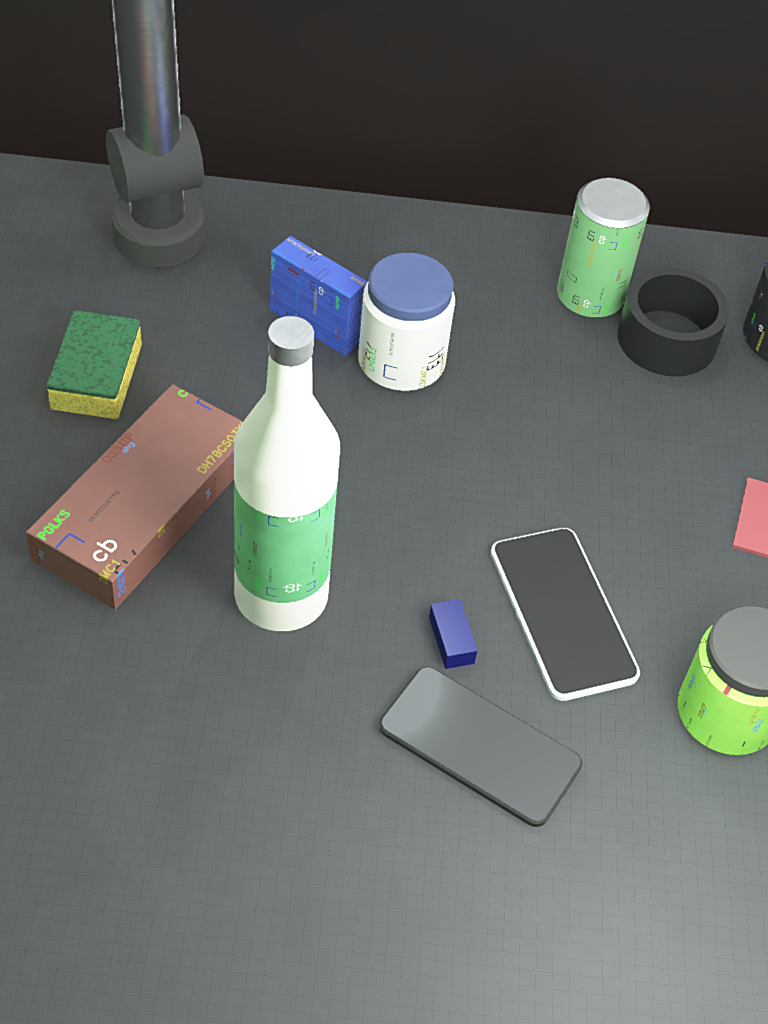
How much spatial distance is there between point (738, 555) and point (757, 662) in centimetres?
20.1

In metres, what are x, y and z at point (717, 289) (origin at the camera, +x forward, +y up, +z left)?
(1.451, 0.208, -0.311)

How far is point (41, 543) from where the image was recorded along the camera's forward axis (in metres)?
1.232

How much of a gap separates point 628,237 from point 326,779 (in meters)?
0.572

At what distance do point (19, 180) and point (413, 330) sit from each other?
470mm

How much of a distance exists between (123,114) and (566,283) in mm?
435

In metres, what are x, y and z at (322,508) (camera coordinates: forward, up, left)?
(1.134, 0.003, 0.045)

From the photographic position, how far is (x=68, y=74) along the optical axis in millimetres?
1752

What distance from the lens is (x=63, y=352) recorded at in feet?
4.470

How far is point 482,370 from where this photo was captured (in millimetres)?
1431

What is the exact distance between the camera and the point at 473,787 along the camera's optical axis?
1.161 meters

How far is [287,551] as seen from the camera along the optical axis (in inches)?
45.49

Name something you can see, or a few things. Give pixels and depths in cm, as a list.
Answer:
- bottle [285, 490]: 109.8 cm
- box [317, 294]: 139.6 cm

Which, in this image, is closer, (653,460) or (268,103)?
(653,460)

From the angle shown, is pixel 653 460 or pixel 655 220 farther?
pixel 655 220

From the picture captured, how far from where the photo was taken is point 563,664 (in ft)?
4.039

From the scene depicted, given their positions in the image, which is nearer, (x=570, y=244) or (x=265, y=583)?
(x=265, y=583)

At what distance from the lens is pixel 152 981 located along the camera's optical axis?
3.476 ft
